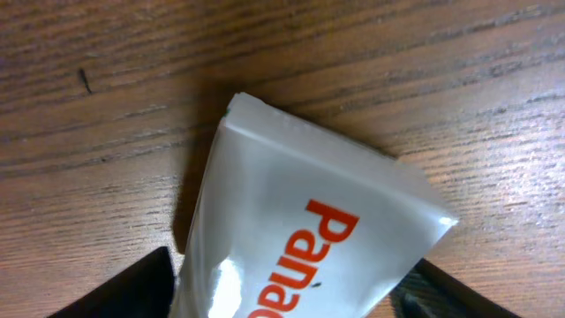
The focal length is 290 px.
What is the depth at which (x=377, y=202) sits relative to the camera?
6.3cm

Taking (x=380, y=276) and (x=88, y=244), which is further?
(x=88, y=244)

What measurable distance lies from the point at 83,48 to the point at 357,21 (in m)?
0.068

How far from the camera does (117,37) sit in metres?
0.070

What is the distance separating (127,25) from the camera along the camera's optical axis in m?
0.069

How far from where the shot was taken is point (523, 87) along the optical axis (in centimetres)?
6.9

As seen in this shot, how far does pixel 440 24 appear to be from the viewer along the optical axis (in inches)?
2.54

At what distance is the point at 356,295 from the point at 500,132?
0.188 feet

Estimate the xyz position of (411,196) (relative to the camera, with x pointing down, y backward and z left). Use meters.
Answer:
(0.008, -0.065, -0.029)

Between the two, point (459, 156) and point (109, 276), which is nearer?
point (459, 156)

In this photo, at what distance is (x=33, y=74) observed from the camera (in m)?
0.076

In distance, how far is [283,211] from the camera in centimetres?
6.6

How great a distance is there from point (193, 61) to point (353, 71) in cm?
4.0

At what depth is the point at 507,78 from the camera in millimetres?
69

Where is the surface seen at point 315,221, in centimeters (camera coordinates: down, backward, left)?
(1.4, -6.6, -0.7)

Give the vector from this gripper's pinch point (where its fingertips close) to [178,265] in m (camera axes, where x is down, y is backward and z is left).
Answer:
(0.005, -0.010, 0.038)

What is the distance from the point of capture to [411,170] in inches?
3.05

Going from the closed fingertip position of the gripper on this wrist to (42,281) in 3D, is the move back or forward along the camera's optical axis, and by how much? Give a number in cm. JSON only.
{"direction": "forward", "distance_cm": 2.0}

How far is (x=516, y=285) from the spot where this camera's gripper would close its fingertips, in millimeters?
83

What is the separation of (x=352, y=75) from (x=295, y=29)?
0.018 metres

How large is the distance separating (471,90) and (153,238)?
0.107 metres

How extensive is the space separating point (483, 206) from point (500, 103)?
32mm

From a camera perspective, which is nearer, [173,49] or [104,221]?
[173,49]

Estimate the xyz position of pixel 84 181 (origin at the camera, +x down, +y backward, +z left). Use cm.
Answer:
(0.7, -9.1, 6.4)

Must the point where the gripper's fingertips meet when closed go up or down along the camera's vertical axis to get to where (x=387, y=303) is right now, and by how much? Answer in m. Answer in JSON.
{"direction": "down", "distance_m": 0.020}
